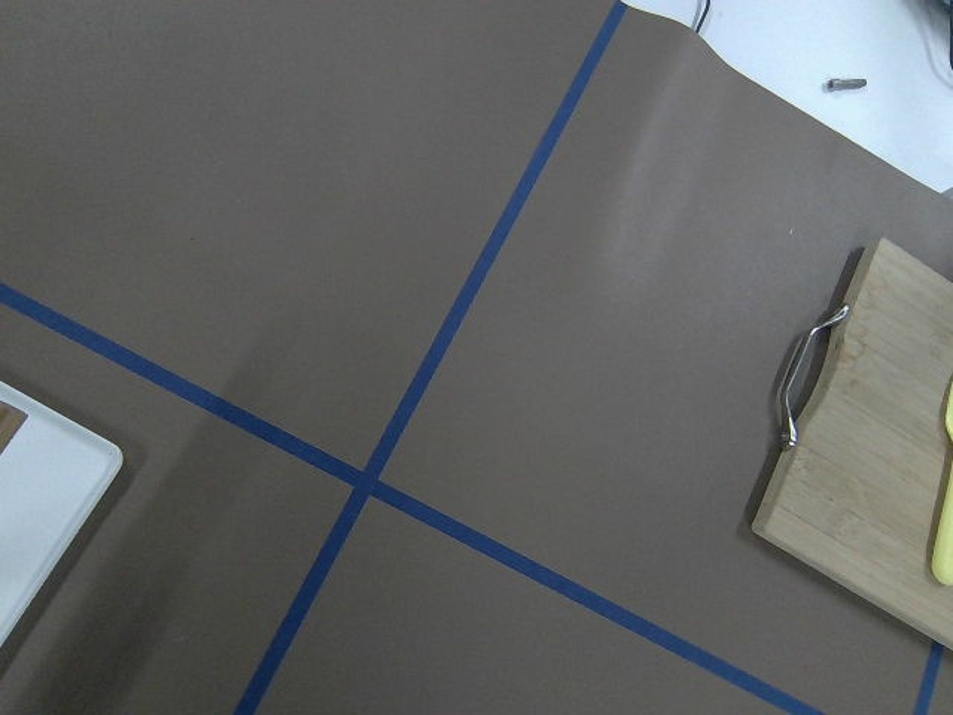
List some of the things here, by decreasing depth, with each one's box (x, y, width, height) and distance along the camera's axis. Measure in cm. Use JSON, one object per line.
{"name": "wooden cutting board", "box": [753, 240, 200, 406], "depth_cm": 46.3}
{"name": "yellow utensil", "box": [932, 383, 21, 202], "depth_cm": 46.1}
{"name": "white tray", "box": [0, 383, 122, 261], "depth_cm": 38.2}

